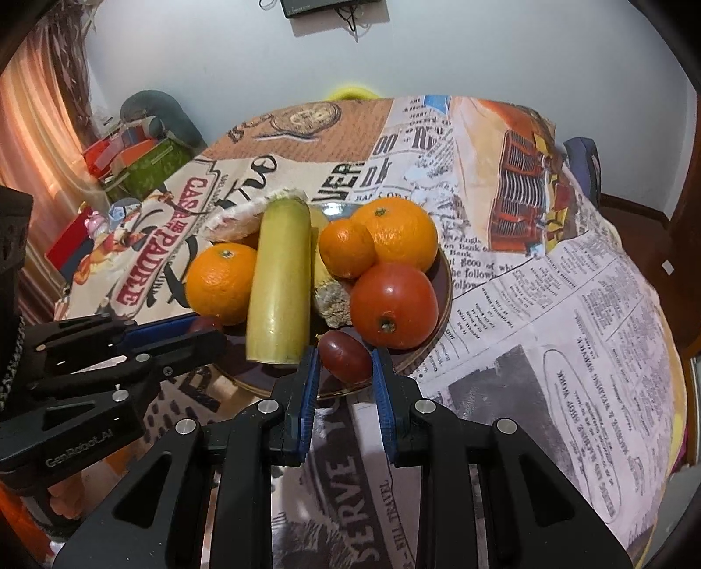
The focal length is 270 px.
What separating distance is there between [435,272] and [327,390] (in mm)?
109

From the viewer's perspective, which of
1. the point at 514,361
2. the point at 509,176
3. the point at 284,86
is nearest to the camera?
the point at 514,361

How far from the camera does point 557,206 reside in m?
0.213

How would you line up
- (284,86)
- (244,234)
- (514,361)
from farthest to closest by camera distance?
(284,86), (244,234), (514,361)

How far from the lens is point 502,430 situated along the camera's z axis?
0.062 m

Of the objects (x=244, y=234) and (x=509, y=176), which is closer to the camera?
(x=244, y=234)

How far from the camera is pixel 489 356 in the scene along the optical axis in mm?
142

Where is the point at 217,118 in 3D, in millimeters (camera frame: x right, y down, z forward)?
(-671, -924, 1135)

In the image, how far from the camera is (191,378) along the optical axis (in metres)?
0.171

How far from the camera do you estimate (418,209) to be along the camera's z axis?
0.564 ft

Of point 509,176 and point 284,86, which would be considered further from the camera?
point 284,86

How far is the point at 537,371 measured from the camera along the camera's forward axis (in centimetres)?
12.7

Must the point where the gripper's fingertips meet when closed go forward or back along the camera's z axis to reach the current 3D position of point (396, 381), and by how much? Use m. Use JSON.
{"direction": "back", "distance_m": 0.036}

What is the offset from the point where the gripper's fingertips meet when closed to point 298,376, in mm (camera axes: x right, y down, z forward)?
(-17, -5, -35)

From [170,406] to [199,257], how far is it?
0.371 feet

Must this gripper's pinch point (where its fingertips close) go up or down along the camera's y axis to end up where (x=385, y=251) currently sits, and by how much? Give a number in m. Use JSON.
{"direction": "up", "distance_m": 0.060}

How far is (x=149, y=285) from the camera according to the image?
25.5 cm

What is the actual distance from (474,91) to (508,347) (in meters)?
1.208

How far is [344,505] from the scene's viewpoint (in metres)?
0.108

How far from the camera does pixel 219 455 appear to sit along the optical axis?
6.1 cm

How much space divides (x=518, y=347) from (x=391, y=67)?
1203 mm

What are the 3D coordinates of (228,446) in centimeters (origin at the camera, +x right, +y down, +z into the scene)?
(-3.0, 4.2, 5.9)

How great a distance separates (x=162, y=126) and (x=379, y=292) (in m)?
1.626

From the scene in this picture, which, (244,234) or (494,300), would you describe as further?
(244,234)

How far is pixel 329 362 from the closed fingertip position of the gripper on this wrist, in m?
0.017

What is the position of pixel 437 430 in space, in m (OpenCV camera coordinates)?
(0.027, 0.040, 0.066)

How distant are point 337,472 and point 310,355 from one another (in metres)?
0.071
